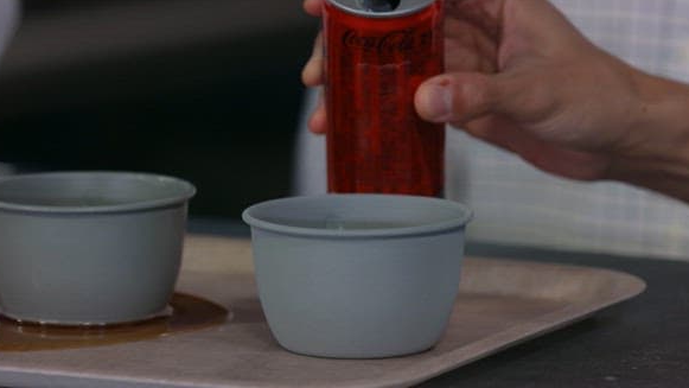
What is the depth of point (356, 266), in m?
1.17
